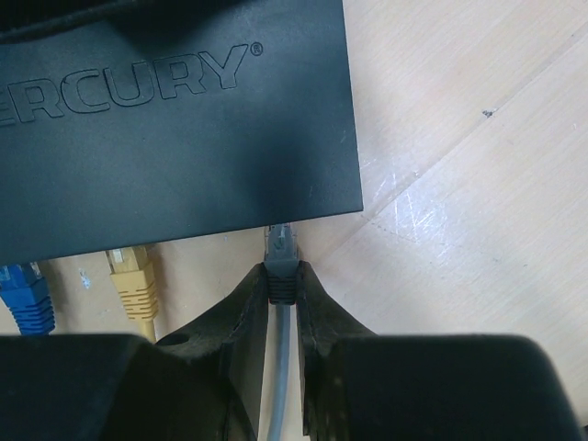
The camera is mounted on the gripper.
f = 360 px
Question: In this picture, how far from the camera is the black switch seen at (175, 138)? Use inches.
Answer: 4.4 in, roughly.

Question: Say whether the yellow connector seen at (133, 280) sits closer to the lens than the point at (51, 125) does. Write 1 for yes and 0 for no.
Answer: 0

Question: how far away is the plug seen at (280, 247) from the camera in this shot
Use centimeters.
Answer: Around 14.0 cm.

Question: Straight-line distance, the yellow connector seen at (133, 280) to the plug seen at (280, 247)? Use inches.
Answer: Approximately 2.2 in.

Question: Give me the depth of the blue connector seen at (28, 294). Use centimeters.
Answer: It's 13.2 cm away.

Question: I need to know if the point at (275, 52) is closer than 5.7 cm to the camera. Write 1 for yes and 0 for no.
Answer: 0

